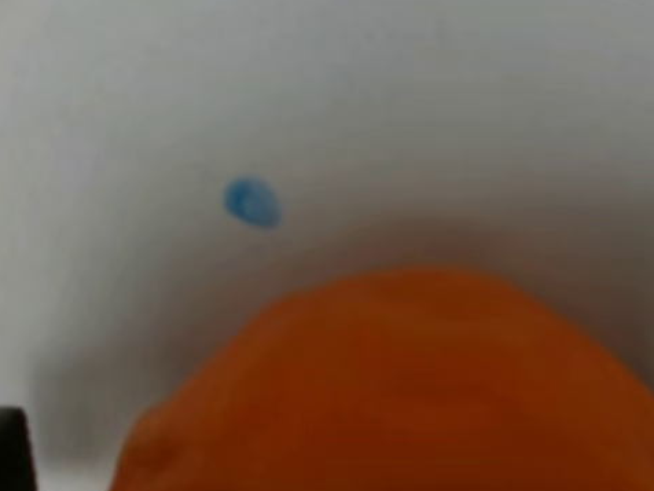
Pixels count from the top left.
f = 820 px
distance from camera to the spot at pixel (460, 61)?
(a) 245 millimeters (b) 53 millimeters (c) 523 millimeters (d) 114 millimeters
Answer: d
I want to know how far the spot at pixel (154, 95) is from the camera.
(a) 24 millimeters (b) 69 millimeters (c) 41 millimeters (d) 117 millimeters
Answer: d
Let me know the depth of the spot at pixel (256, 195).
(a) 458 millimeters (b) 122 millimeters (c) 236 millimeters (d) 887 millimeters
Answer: b
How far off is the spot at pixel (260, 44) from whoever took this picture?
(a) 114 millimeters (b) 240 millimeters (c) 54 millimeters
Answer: a
